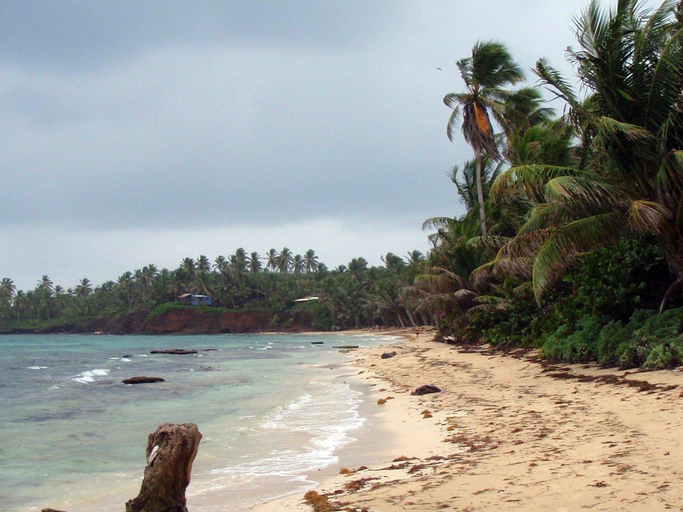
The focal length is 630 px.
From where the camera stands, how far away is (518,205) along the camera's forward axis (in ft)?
91.1

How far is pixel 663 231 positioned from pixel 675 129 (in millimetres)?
2353

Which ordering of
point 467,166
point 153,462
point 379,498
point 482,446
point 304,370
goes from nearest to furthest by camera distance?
1. point 153,462
2. point 379,498
3. point 482,446
4. point 304,370
5. point 467,166

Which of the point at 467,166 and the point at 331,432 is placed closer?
the point at 331,432

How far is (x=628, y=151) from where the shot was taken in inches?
594

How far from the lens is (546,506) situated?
5.62 m

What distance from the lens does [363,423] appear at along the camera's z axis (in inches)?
532

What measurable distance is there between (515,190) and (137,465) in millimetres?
15035

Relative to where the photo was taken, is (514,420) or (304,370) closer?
(514,420)

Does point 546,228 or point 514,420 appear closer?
point 514,420

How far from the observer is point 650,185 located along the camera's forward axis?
15.0 meters

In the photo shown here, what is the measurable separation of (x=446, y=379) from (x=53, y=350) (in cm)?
5793

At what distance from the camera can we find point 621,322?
57.1ft

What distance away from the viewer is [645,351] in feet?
48.7

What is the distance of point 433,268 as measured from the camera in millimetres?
35493

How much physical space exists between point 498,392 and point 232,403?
26.4ft

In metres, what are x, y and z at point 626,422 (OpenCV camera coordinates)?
(4.28, 2.51, 9.21)

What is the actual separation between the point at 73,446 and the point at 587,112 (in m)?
13.8

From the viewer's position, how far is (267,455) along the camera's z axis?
10671 mm

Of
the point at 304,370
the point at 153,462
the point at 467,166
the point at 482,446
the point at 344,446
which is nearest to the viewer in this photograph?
the point at 153,462

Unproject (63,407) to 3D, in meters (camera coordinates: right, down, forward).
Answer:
(-8.62, 4.72, 19.17)

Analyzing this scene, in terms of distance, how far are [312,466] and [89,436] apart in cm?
645

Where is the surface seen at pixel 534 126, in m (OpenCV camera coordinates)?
(9.43, -6.25, 31.43)
